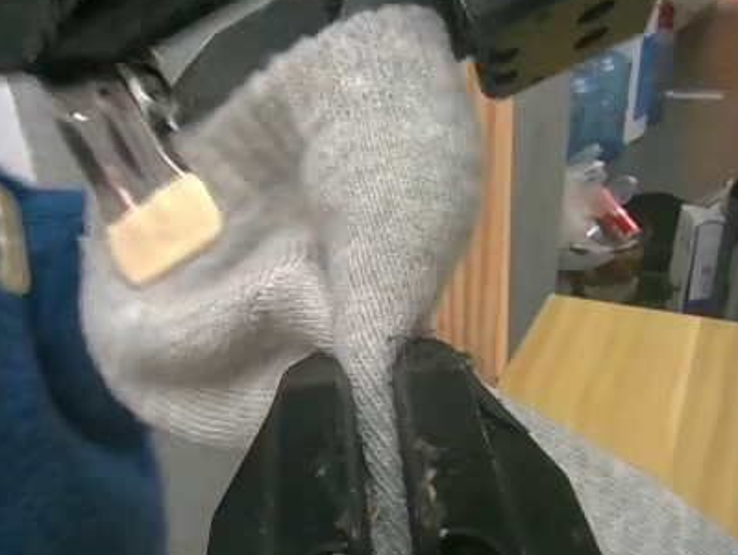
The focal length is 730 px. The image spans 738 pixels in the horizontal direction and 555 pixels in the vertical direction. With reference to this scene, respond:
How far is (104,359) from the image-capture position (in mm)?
117

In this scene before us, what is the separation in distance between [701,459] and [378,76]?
1.063 ft

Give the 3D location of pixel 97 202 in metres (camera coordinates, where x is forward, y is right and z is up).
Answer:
(0.120, -0.045, 0.013)

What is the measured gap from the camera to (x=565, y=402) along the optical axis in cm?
40.6

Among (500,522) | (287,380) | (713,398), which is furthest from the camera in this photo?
(713,398)

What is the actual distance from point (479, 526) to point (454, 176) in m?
0.051

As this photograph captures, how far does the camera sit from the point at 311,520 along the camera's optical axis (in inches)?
2.59

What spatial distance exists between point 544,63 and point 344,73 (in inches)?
1.32

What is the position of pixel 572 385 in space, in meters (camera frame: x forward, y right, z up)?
(0.419, 0.116, -0.062)

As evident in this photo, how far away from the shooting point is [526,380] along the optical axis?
427 mm

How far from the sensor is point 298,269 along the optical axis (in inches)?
3.85

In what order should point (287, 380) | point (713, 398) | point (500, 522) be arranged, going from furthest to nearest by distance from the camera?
point (713, 398)
point (287, 380)
point (500, 522)

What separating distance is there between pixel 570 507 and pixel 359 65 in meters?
0.066

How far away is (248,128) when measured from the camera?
0.109 metres

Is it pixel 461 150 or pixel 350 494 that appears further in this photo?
pixel 461 150

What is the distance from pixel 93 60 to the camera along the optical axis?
0.351 feet

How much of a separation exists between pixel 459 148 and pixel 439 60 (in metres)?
0.014

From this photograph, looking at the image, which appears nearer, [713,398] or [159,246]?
[159,246]

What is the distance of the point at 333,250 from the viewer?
0.316 ft

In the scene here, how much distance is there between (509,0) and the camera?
0.099m

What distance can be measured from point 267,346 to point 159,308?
24 mm

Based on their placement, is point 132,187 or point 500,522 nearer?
point 500,522

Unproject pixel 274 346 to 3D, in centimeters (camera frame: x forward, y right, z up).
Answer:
(10.1, -1.3, -1.0)
